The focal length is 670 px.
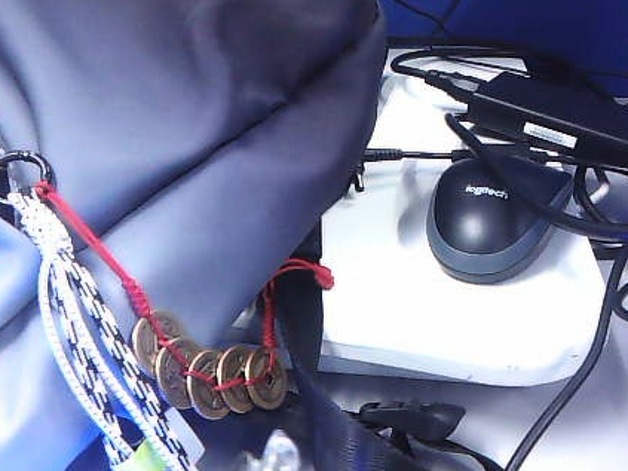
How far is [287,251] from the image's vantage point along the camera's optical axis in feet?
0.94

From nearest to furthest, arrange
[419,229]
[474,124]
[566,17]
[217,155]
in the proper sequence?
[217,155], [419,229], [474,124], [566,17]

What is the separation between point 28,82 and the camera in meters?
0.27

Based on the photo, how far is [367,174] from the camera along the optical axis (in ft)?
1.36

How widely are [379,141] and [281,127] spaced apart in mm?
170

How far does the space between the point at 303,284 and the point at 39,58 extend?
14.6 centimetres

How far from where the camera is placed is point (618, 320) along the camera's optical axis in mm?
371

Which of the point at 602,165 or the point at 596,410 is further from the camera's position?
the point at 602,165

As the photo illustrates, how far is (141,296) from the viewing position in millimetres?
241

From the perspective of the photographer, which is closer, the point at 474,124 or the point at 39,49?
the point at 39,49

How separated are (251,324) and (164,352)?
0.05 meters

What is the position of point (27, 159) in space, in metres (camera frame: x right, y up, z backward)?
(-0.105, 0.028, -0.248)

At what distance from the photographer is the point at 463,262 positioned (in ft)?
1.00

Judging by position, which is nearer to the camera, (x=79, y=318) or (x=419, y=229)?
(x=79, y=318)

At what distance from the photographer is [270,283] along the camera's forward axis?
292mm

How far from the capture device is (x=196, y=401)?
9.76 inches

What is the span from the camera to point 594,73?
0.67 m

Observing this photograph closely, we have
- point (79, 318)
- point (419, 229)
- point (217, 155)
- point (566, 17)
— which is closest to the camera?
point (79, 318)

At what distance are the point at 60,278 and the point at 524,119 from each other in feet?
1.03

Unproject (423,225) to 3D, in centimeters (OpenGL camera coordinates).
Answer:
(5.8, 0.6, -35.8)

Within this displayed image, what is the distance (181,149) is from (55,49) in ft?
0.23

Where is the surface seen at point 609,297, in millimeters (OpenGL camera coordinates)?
(118, -25, -270)

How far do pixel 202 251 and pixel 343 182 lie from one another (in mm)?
77
